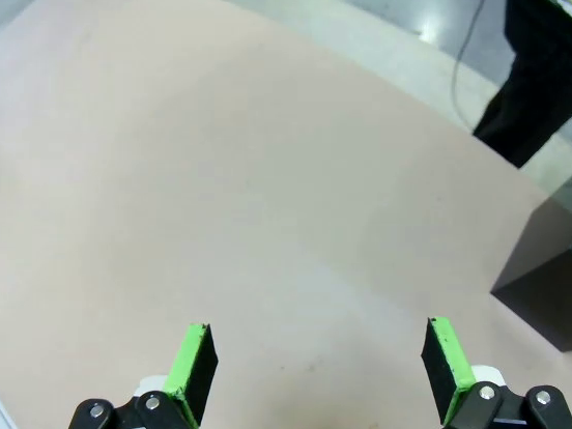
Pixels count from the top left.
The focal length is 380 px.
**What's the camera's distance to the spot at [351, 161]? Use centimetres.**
38.9

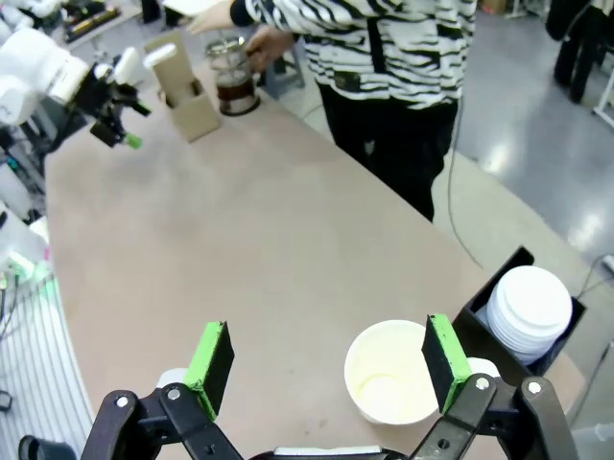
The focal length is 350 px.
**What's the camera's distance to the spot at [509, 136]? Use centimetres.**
186.8

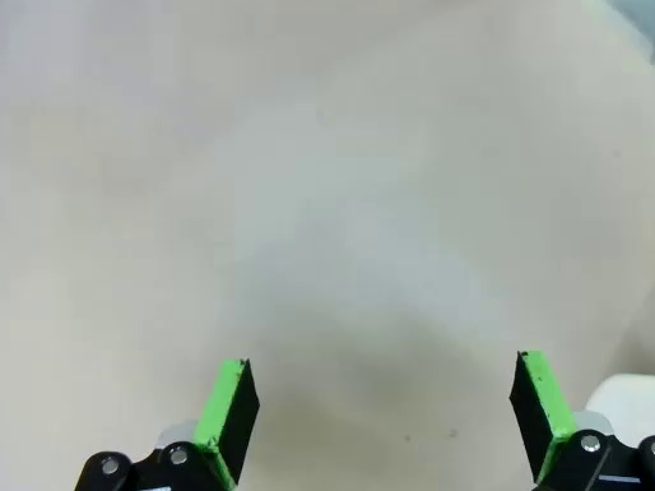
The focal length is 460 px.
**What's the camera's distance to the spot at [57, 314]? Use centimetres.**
23.6

